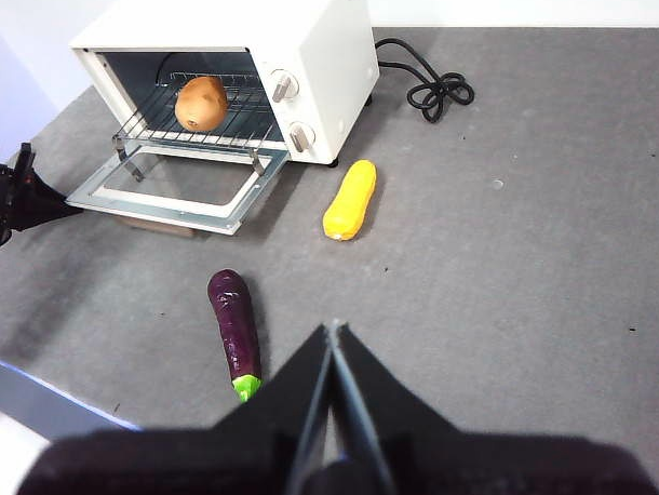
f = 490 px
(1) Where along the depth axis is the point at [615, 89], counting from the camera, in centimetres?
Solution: about 66.6 centimetres
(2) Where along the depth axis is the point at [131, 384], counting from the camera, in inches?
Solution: about 21.5 inches
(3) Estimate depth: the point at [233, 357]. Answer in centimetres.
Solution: about 50.9 centimetres
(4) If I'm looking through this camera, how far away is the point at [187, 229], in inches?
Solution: about 26.6 inches
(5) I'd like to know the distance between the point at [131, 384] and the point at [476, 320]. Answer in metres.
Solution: about 0.382 metres
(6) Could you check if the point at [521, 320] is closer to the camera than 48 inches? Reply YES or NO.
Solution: YES
